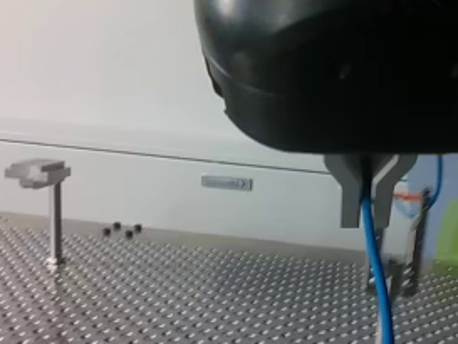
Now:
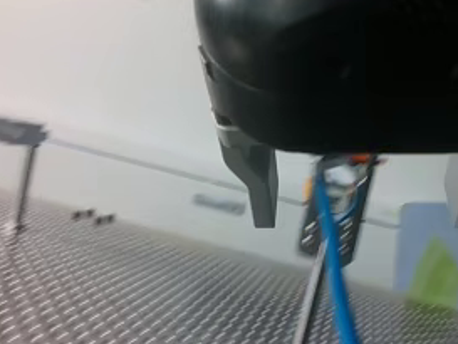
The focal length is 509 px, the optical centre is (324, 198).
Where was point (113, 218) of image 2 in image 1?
[141, 228]
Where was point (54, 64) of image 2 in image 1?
[33, 63]
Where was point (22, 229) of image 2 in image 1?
[64, 261]
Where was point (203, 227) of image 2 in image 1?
[217, 208]
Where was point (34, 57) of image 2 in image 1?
[11, 59]
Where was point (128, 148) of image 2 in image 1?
[126, 139]
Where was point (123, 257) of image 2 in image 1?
[166, 273]
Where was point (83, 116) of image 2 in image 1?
[73, 112]
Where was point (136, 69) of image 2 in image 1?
[117, 56]
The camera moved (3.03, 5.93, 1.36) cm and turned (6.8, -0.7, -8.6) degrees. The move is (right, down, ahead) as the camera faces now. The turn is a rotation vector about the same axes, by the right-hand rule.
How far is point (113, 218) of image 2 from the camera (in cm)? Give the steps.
Match in image 1: (141, 228)
Lens distortion: small
Corrected for the turn = (141, 228) rotated by (-6.8, 0.7, 8.6) degrees = (139, 261)
Disparity in y = 261 − 218 = 43 px
Pixels from centre = 261 − 198 = 63 px
Depth = (focal length × move down − pixels from centre × move ahead) ÷ disparity = (509 × 5.93 − 63 × 1.36) ÷ 43 = (3018.37 − 85.68) ÷ 43 = 2932.69 ÷ 43 = 68.2 cm
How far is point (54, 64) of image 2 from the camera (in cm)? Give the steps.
Match in image 1: (33, 63)
Lens distortion: small
Corrected for the turn = (33, 63) rotated by (-6.8, 0.7, 8.6) degrees = (67, 87)
Disparity in y = 87 − 64 = 23 px
Pixels from centre = 87 − 198 = -111 px
Depth = (focal length × move down − pixels from centre × move ahead) ÷ disparity = (509 × 5.93 − (-111) × 1.36) ÷ 23 = (3018.37 − (-150.96)) ÷ 23 = 3169.33 ÷ 23 = 137.8 cm
